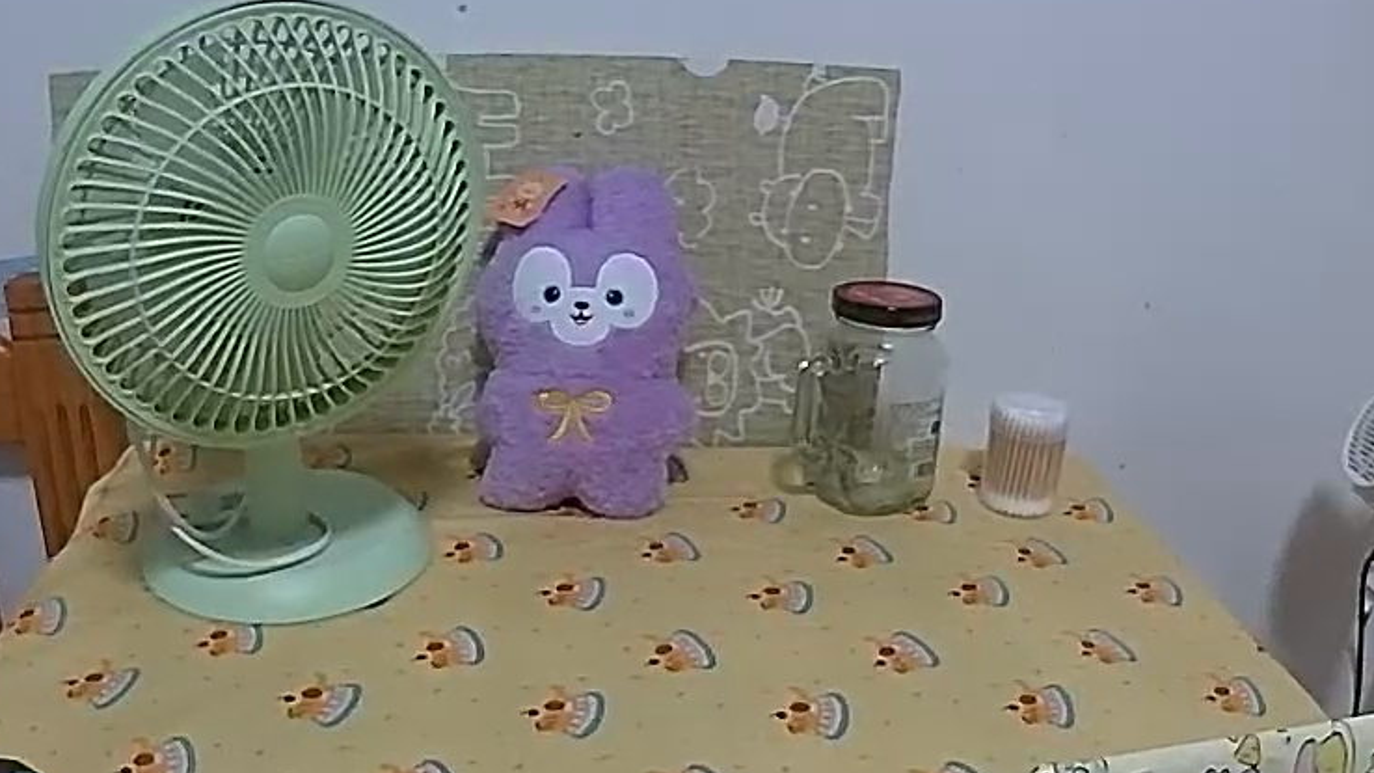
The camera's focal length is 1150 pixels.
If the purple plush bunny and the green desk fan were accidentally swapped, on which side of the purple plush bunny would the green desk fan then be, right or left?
Right
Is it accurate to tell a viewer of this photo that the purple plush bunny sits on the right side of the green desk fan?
Yes
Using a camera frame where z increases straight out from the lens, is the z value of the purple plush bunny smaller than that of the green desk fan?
No
